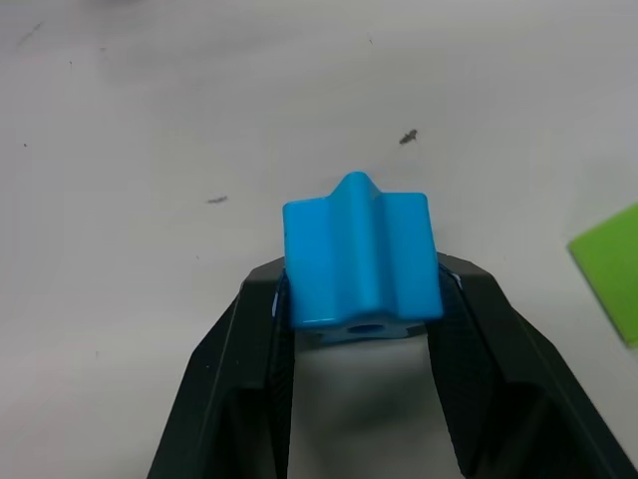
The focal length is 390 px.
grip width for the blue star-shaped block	0.031 meters
